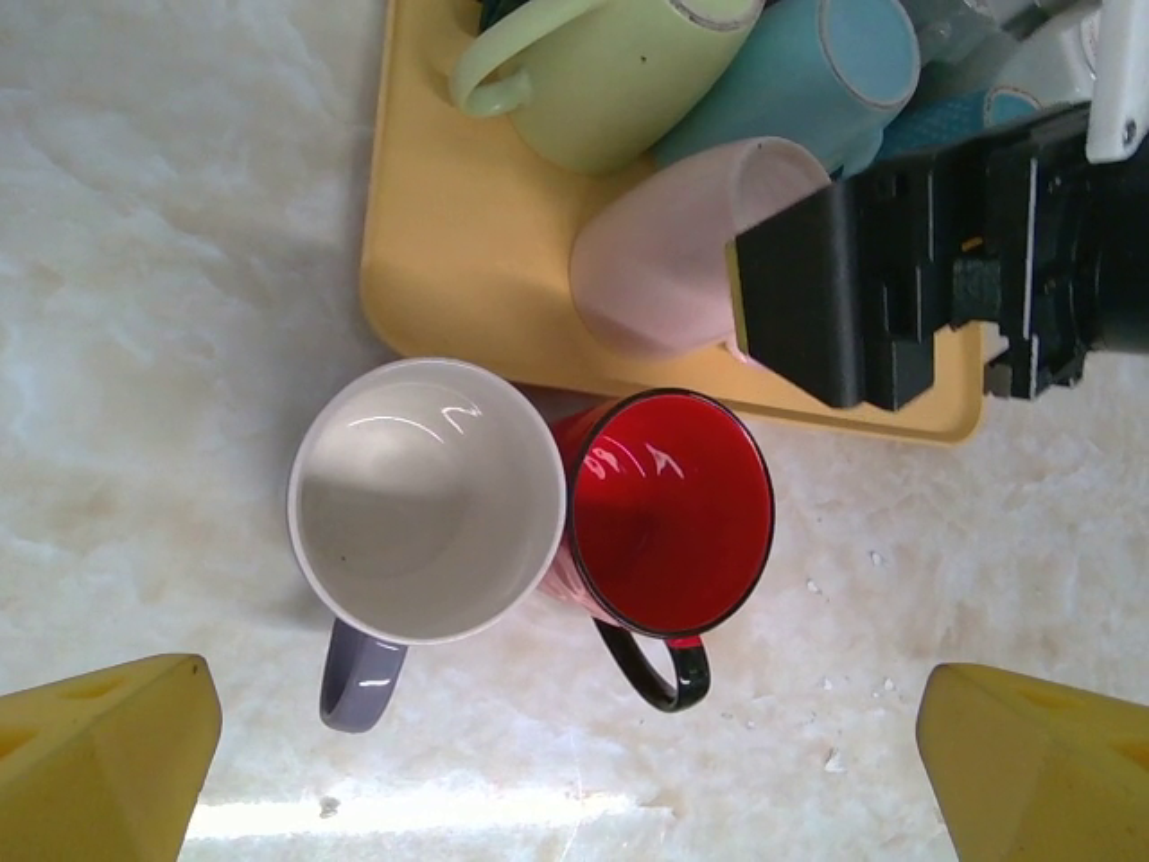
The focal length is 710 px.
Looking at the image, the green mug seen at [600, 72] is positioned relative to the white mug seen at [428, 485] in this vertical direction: up.
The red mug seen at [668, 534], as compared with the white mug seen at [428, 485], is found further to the right in the image.
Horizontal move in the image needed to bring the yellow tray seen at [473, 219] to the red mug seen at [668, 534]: right.
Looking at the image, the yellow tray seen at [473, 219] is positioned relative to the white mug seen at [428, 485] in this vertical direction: up.
